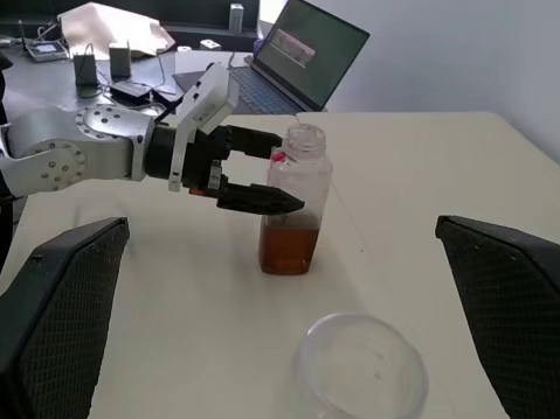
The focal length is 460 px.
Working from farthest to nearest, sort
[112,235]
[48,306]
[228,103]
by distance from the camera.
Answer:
[228,103] > [112,235] > [48,306]

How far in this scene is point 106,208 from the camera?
0.517 metres

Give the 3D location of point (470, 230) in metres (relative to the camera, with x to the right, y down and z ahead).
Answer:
(0.038, 0.004, 0.095)

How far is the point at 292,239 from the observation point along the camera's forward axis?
0.447 meters

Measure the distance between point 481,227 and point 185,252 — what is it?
41.4 cm

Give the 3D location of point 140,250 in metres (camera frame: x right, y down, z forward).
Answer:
(-0.146, 0.043, 0.474)

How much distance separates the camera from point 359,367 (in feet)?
1.314

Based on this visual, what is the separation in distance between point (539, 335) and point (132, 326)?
0.378 meters

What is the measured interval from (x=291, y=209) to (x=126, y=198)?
9.16 inches

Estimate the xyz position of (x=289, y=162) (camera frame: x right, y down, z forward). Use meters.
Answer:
(0.008, -0.040, 0.395)

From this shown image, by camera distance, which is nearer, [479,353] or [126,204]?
[479,353]

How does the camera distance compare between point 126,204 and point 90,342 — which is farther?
point 126,204

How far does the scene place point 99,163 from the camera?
36.4 cm

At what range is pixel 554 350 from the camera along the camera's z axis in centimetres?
7.1

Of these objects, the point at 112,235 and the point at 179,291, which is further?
the point at 179,291

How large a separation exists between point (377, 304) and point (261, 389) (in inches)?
5.97

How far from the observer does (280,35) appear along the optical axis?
4.034 feet

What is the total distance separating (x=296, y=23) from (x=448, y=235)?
47.04 inches

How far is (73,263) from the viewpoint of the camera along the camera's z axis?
0.071 metres

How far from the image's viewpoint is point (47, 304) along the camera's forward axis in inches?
2.46

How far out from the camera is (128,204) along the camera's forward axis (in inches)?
20.67

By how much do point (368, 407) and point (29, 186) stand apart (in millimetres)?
318

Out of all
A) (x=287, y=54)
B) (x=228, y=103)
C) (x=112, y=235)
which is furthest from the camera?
(x=287, y=54)
